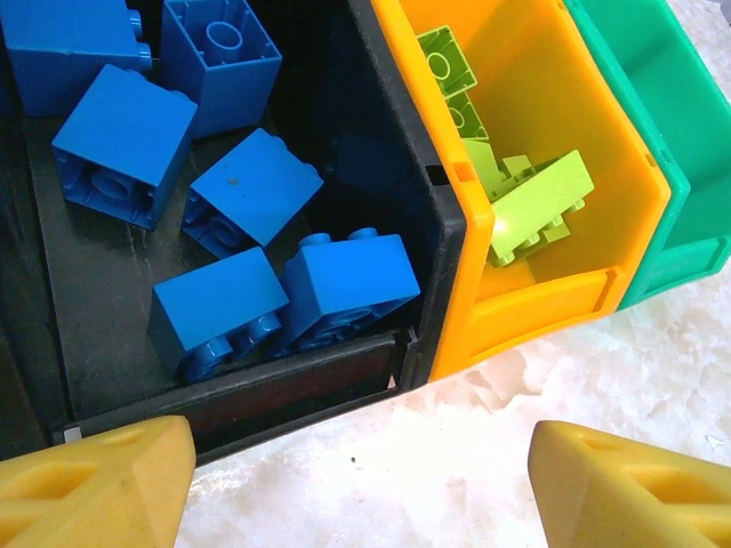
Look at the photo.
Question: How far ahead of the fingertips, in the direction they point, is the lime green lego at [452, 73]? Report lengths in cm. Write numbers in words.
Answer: Seventeen centimetres

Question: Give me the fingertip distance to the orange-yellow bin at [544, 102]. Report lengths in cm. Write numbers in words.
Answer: Twenty centimetres

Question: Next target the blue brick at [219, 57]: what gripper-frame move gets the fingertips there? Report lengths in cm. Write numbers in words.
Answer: Left: five centimetres, up: seven centimetres, forward: eleven centimetres

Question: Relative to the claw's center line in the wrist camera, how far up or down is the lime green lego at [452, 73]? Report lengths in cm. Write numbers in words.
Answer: Up: seven centimetres

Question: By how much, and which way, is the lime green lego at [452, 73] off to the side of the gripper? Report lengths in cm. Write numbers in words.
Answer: Right: four centimetres

